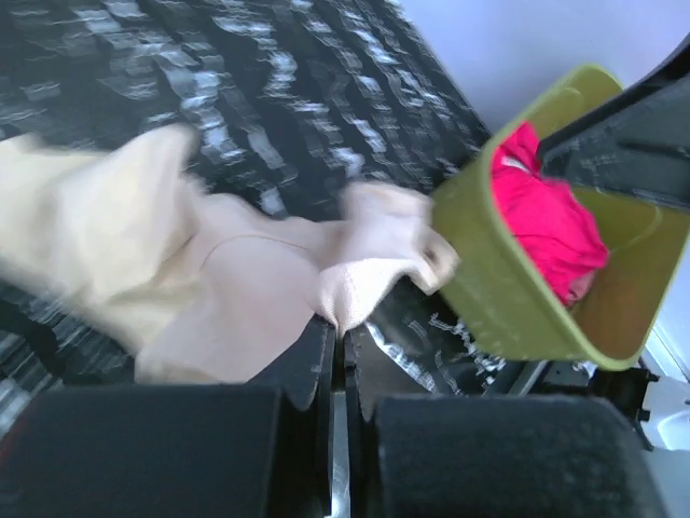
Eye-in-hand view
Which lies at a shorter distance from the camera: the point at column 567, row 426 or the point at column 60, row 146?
the point at column 567, row 426
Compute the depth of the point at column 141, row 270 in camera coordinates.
36.1 centimetres
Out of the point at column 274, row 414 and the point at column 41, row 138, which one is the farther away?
the point at column 41, row 138
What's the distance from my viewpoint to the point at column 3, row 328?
34.8 centimetres
